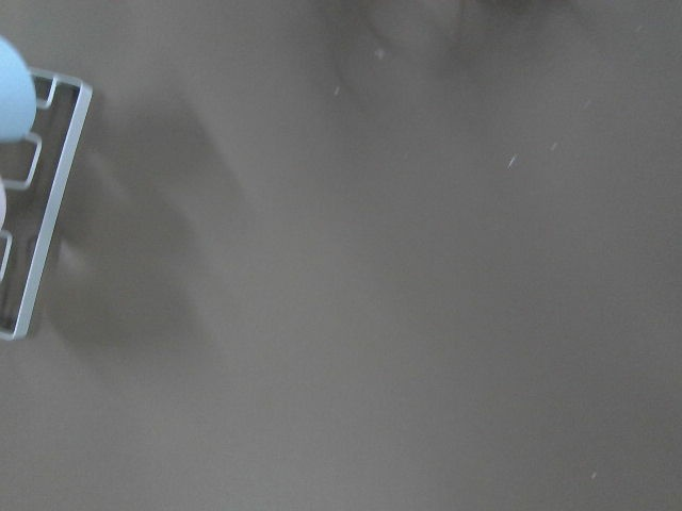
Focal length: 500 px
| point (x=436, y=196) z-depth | 14.2 inches |
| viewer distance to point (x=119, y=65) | 15.0 inches |
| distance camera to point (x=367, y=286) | 14.4 inches |
